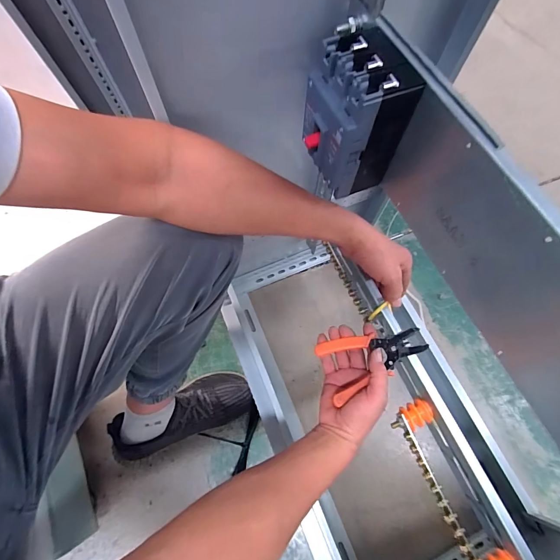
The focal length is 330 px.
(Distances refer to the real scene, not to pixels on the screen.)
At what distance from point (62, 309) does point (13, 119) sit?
0.716ft

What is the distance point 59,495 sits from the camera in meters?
0.542

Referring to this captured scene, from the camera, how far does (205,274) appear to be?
37.0 centimetres

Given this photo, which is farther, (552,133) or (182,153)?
(552,133)

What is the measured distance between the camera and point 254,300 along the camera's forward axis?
81.8 cm

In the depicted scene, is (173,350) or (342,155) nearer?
(342,155)

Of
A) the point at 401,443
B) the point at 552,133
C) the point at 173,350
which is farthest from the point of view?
the point at 552,133

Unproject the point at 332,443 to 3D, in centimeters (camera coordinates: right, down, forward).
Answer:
(6.5, 20.2, 42.5)

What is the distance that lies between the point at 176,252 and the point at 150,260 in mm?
29

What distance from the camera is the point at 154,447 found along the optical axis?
623mm

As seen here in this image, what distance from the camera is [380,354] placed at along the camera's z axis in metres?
0.454

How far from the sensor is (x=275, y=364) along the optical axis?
763mm

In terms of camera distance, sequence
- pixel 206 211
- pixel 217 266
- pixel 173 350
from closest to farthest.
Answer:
pixel 206 211, pixel 217 266, pixel 173 350

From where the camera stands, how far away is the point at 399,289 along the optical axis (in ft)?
1.444

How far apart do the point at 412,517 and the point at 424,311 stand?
0.420 m

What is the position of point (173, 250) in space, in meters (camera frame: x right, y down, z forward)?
(-0.114, -0.032, 0.351)

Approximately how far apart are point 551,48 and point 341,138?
1.749 m

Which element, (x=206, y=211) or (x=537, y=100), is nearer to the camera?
(x=206, y=211)

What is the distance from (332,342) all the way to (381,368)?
8.5cm

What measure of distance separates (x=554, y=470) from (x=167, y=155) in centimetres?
93.6

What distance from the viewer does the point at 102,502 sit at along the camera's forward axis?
678mm

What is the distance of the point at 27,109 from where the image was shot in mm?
222

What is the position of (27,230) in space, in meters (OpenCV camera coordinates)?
(-0.705, -0.142, 0.919)
